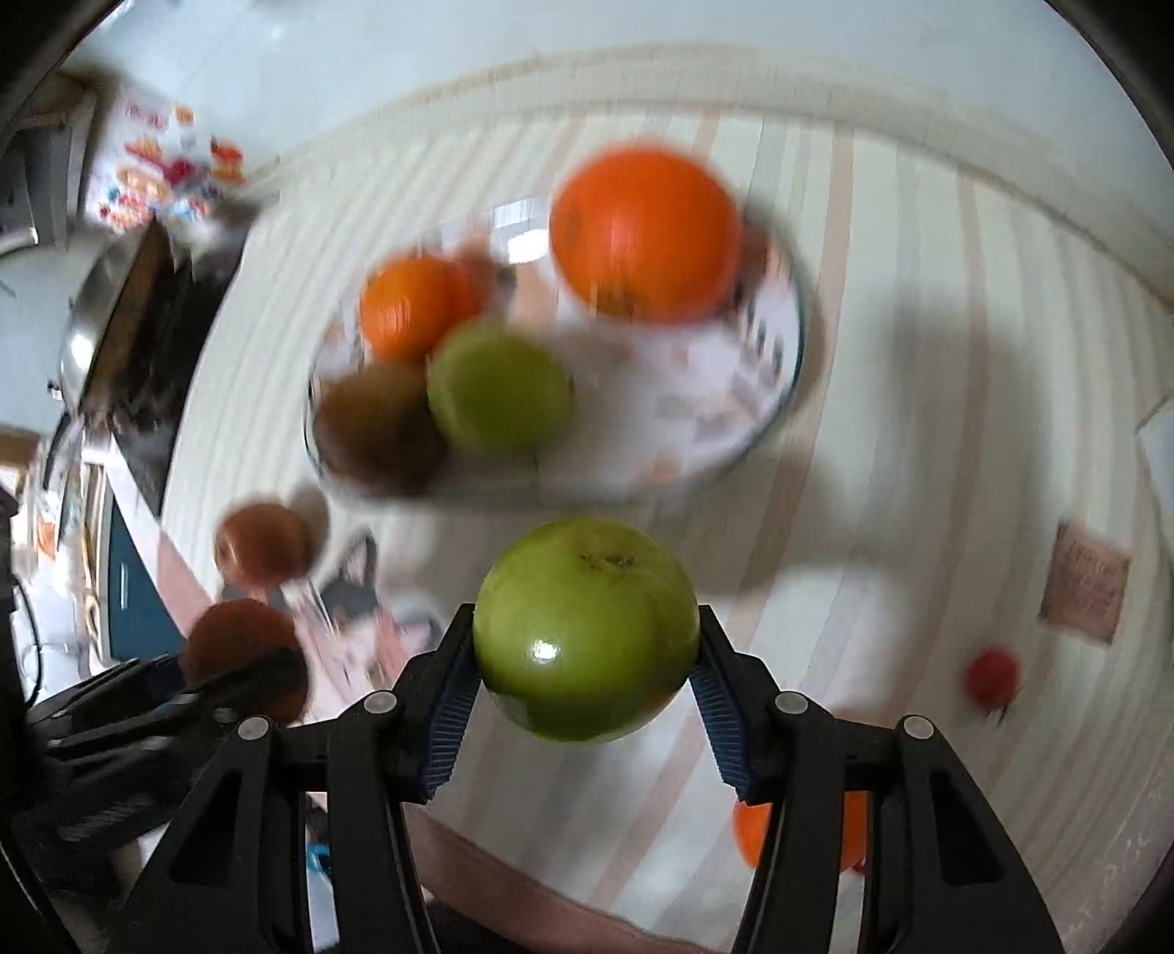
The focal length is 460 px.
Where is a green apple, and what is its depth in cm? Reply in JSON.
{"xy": [587, 637], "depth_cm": 8.3}
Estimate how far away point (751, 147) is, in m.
0.20
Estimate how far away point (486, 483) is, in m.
0.20
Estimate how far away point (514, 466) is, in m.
0.20
